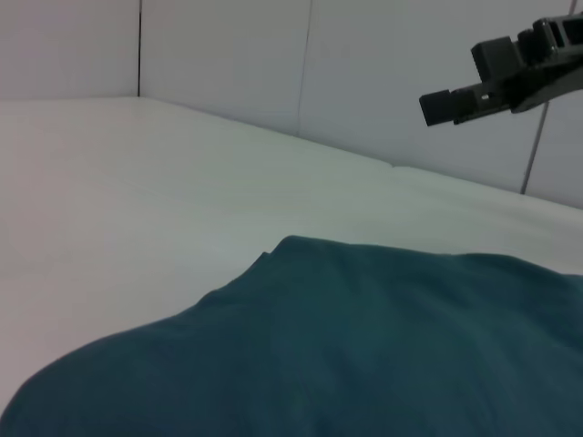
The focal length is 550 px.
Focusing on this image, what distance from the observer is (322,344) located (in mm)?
246

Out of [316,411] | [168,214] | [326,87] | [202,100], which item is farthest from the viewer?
[202,100]

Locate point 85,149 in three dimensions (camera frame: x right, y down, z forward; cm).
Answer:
(-25.2, -9.2, 70.5)

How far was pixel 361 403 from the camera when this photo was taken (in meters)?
0.21

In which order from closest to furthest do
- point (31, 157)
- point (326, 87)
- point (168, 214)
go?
point (168, 214) → point (31, 157) → point (326, 87)

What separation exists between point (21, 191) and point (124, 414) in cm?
39.6

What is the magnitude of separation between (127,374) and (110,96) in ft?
3.15

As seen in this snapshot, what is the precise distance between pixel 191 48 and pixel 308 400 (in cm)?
94.5

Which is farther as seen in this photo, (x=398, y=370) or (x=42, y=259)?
(x=42, y=259)

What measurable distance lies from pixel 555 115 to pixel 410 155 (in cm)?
20.2

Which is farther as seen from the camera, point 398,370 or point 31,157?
point 31,157

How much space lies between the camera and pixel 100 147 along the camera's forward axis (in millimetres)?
724

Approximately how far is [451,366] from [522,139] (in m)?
0.58

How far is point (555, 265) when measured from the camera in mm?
511

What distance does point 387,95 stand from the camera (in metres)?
0.84

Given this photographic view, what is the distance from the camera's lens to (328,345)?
0.25 meters

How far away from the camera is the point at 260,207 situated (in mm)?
572

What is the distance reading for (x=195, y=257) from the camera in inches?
17.17

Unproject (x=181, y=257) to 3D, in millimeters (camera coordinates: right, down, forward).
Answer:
(-81, 27, 433)

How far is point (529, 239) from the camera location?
0.57m

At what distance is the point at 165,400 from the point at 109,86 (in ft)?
3.21

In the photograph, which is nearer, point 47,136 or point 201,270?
point 201,270

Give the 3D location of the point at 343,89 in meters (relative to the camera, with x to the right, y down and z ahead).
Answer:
(0.093, -0.211, 0.881)
